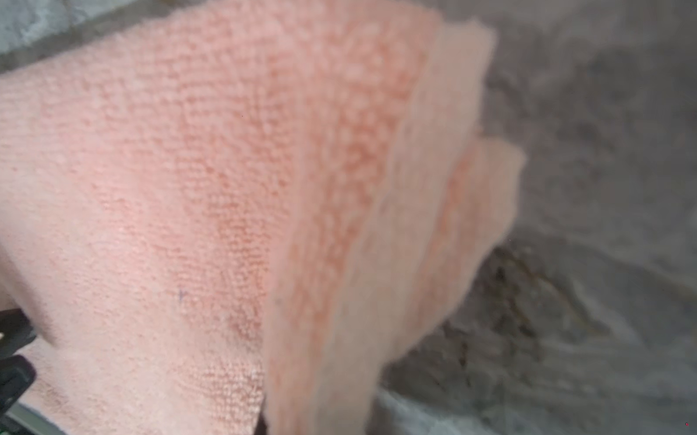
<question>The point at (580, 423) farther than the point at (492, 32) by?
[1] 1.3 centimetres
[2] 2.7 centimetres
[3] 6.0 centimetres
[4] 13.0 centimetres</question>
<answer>2</answer>
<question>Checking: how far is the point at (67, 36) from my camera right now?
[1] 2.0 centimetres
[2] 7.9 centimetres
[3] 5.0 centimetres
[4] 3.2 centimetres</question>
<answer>2</answer>
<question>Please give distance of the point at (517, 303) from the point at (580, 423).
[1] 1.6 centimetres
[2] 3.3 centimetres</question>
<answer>2</answer>
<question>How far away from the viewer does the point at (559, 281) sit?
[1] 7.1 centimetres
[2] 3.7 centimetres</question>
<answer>1</answer>
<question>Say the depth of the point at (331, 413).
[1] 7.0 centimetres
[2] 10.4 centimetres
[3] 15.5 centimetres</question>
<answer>1</answer>
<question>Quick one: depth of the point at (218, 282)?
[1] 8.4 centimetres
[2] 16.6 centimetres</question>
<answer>1</answer>
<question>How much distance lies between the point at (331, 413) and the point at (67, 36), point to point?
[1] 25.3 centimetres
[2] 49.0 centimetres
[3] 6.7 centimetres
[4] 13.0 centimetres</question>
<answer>4</answer>
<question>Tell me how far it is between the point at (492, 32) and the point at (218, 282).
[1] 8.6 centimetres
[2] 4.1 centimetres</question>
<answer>1</answer>
